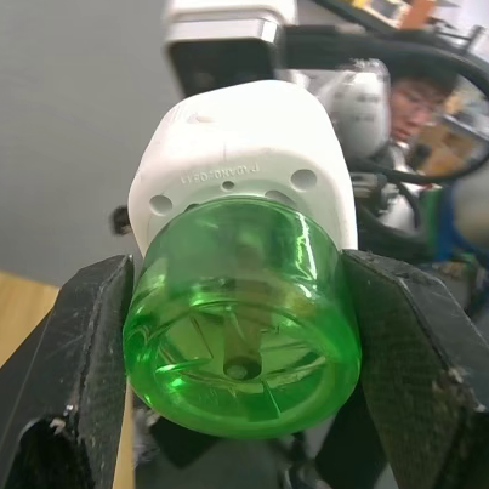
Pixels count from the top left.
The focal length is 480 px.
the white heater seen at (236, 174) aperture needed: 4 cm
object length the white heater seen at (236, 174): 8 cm
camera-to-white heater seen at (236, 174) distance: 10 cm
